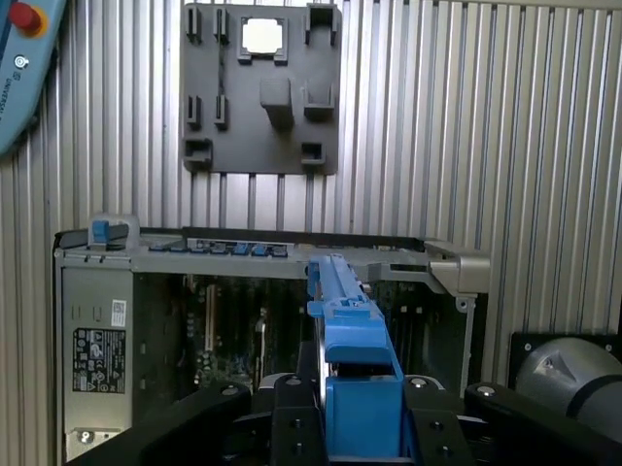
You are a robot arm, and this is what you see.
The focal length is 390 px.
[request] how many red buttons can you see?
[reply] One
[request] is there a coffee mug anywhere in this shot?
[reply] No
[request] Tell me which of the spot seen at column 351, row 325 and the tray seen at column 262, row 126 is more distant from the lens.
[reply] the tray
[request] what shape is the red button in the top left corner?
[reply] Round
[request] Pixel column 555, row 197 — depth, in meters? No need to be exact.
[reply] 0.54 m
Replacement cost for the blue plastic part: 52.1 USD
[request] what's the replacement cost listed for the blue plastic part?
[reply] The listed replacement cost is 52.1 USD.
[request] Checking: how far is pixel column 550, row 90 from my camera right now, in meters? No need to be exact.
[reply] 0.53 m
